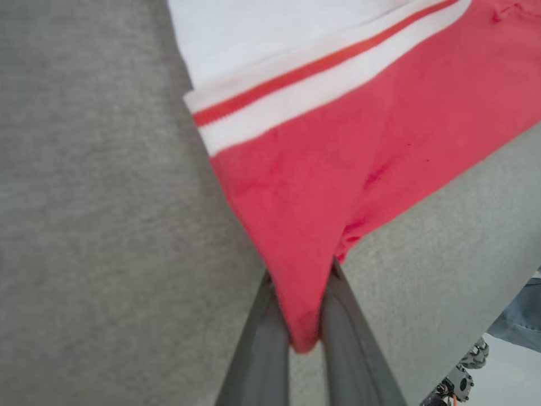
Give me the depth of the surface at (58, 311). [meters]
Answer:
0.093 m
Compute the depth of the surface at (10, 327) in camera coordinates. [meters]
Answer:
0.089 m
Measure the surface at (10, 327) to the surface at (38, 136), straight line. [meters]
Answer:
0.058 m
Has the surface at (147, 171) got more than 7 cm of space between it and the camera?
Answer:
yes
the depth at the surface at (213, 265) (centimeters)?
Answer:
10.7 cm
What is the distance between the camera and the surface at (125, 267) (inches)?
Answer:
3.9 in
